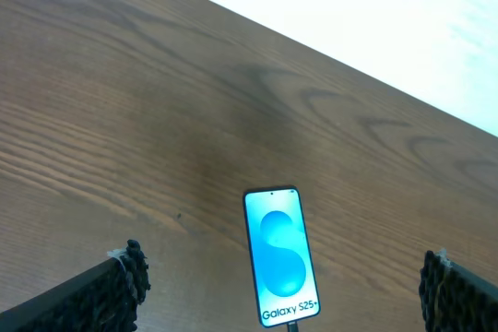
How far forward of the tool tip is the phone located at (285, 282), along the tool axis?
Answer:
18.8 centimeters
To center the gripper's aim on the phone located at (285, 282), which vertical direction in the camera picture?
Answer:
Down
